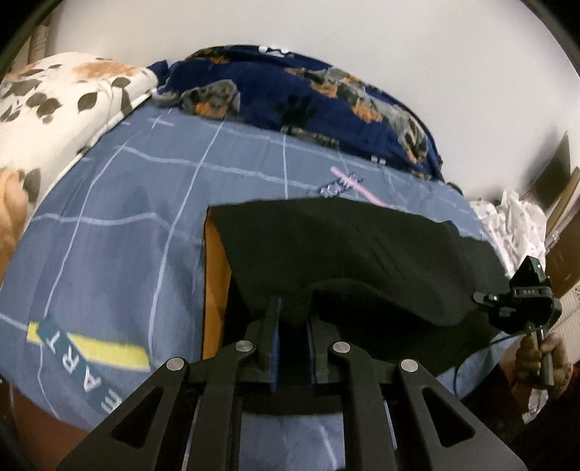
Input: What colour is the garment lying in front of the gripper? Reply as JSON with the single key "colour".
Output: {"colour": "black"}
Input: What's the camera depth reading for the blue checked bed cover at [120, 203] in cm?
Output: 19
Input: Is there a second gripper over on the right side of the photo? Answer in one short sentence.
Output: Yes, there is another gripper on the right.
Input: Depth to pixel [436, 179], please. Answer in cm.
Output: 64
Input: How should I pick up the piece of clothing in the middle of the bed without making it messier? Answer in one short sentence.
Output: Pinch it gently by its edges and lift it slowly so the fabric doesn't bunch up or drag.
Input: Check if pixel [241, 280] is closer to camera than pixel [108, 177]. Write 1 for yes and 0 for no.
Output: 1
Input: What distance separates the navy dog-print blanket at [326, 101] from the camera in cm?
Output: 38
